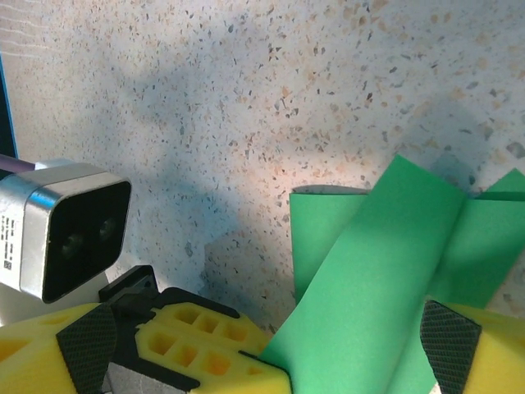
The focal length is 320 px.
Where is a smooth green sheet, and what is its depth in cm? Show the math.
Position in the image: (353, 328)
Endpoints: (294, 269), (492, 293)
Apparent size = √((492 - 294)² + (293 - 269)²) = 199 px
Physical size ≈ 7.0 cm
Depth = focal length · physical size / apparent size = 320 · 7.0 / 199 = 11.3 cm
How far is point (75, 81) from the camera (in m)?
0.286
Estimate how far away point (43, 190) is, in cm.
10.6
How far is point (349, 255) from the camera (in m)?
0.102
